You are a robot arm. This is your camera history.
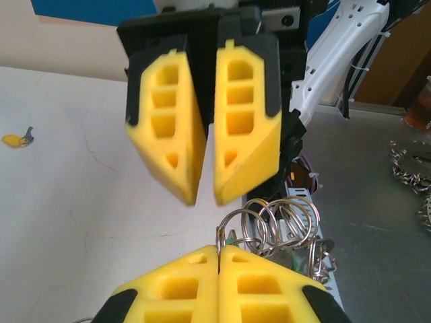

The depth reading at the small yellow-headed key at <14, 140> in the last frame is 19.1 inches.
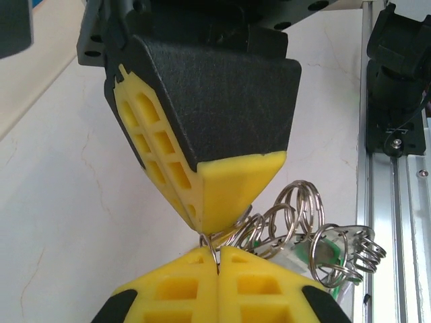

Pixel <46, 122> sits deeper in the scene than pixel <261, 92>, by 19.4 inches.
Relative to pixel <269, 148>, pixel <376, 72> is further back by 13.5 inches.
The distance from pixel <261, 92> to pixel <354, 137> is 14.2 inches.
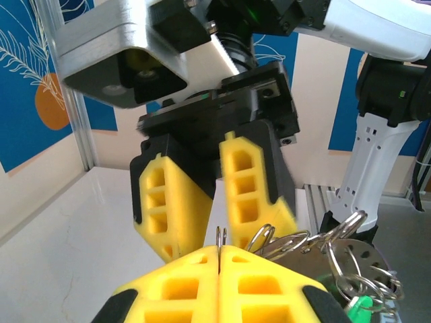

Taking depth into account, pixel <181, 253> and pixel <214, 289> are 2.7 inches apart.
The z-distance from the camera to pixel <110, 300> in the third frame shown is 2.4 inches.
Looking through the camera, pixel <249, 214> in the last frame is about 4.8 inches away.
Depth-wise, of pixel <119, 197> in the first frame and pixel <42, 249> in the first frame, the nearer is pixel <42, 249> in the first frame.
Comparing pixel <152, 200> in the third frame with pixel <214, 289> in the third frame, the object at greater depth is pixel <152, 200> in the third frame.
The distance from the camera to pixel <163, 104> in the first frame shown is 4.5 inches.
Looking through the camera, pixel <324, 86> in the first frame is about 15.4 inches away.
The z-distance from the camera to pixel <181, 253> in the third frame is 5.1 inches.
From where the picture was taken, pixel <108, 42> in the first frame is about 25.4 inches away.
